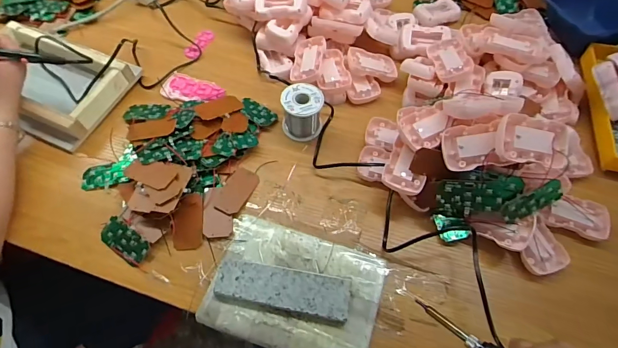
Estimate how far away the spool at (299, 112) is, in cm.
56.1
